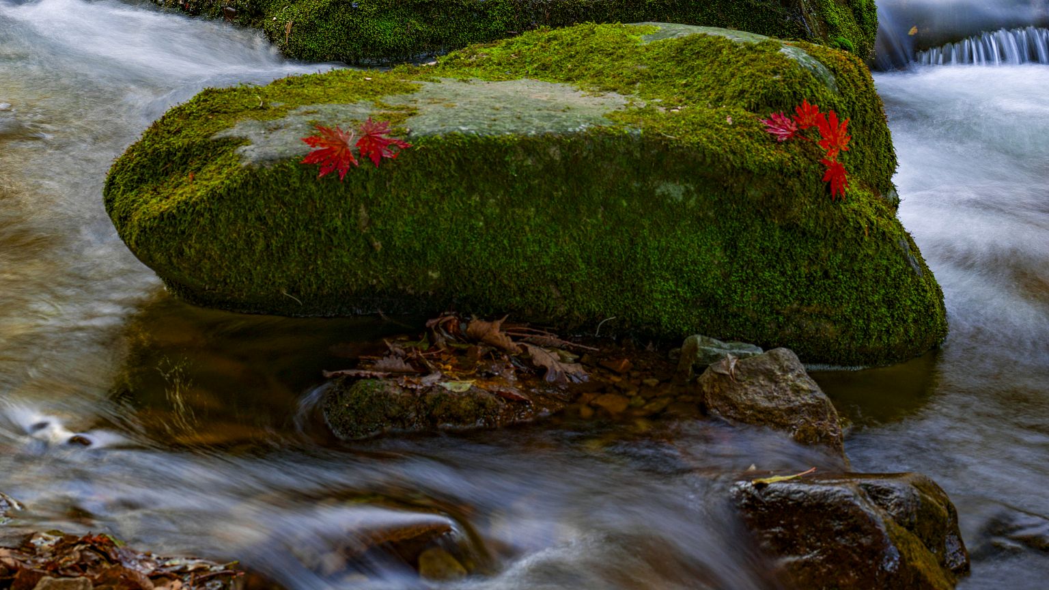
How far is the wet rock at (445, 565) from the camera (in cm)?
310.2
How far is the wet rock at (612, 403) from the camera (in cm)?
423.0
